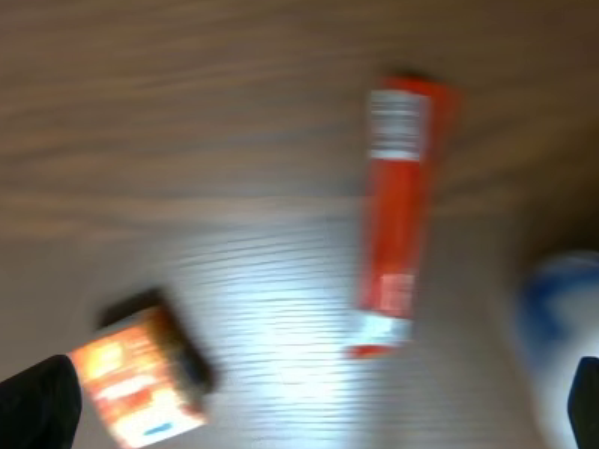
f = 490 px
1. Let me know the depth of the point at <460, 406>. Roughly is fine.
29 cm
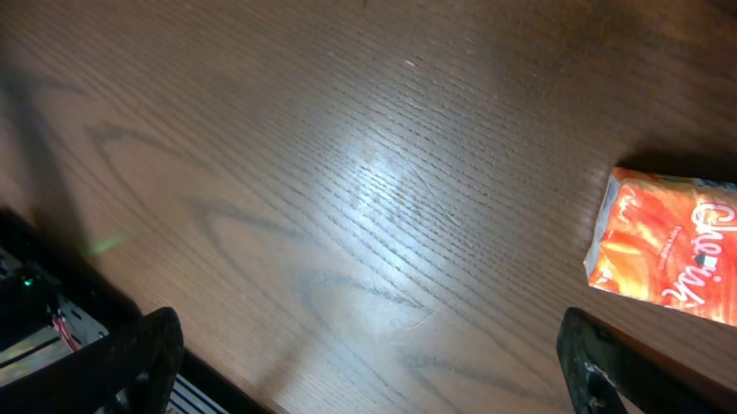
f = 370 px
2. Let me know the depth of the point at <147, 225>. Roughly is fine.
32 cm
